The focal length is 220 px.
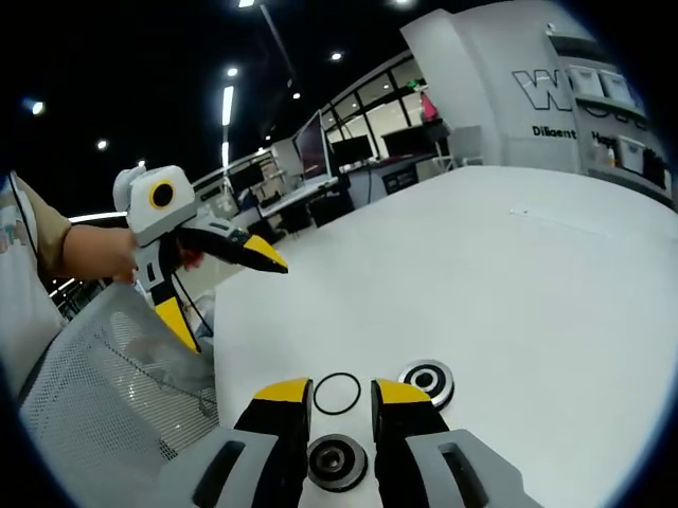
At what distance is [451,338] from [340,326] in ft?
0.403

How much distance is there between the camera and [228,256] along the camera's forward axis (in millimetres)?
197

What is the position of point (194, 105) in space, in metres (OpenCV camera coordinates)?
(-1.992, -2.195, 1.914)

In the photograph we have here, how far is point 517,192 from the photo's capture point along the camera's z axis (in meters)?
0.425

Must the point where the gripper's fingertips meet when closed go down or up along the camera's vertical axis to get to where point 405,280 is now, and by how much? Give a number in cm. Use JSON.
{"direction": "up", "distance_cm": 4.4}

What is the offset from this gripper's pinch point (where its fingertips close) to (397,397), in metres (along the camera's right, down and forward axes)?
(0.020, -0.006, -0.044)

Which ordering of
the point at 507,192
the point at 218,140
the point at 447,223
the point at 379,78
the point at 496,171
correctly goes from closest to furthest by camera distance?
the point at 447,223 < the point at 507,192 < the point at 496,171 < the point at 379,78 < the point at 218,140

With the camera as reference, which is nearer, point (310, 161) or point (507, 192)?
point (507, 192)

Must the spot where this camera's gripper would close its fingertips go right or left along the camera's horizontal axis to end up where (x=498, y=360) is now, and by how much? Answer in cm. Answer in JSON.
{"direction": "right", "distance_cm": 12.6}

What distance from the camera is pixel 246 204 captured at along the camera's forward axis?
3544mm

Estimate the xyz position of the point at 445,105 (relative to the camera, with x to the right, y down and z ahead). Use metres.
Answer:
(1.061, -1.664, 1.661)

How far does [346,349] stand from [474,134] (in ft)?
7.601

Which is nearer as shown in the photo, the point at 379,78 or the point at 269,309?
the point at 269,309

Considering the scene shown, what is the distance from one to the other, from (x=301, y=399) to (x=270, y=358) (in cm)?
17.1

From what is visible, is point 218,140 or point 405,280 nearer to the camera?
point 405,280

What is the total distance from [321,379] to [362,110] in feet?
14.017

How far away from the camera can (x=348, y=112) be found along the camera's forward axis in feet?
11.688

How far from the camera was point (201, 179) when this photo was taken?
391.1 cm

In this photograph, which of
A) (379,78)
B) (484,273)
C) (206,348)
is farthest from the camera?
(379,78)

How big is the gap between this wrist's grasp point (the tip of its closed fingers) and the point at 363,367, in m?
0.072

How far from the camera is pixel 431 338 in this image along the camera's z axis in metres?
0.191

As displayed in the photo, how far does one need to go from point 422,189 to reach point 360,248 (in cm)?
40.5

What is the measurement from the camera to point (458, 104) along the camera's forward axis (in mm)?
1537

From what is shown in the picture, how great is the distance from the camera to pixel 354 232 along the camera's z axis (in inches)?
19.90

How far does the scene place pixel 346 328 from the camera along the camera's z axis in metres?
0.243

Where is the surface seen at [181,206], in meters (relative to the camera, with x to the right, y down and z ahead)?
(-0.161, -0.061, 0.177)

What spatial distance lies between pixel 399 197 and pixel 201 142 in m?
4.143
